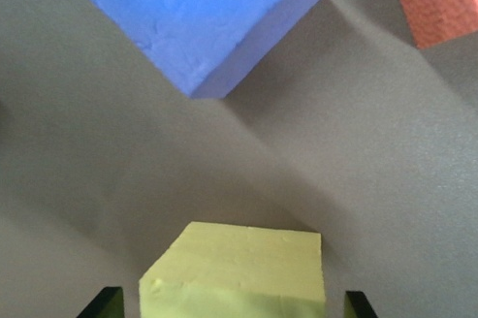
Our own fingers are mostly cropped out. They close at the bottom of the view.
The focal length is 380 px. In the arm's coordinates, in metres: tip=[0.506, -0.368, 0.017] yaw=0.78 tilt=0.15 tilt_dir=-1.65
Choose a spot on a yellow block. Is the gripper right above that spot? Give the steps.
Yellow block: pixel (233, 315)
Spot straight below the gripper: (234, 310)
Gap right in the picture ≈ 0.006 m
Gap up in the picture ≈ 0.019 m
Picture right, in the arm's axes = (cos(yaw), sin(yaw)) = (cos(0.78), sin(0.78)) = (0.711, 0.703)
Picture up, in the arm's axes = (-sin(yaw), cos(yaw)) = (-0.703, 0.711)
Move = gap right · picture right + gap up · picture up = 0.006 · (0.711, 0.703) + 0.019 · (-0.703, 0.711) = (-0.009, 0.018) m
New position = tip + move = (0.506, -0.368) + (-0.009, 0.018) = (0.497, -0.350) m
Length of the move = √((-0.009)² + 0.018²) = 0.02012 m
Lined up (within 0.02 m)? 0.02012 ≥ 0.02, so no
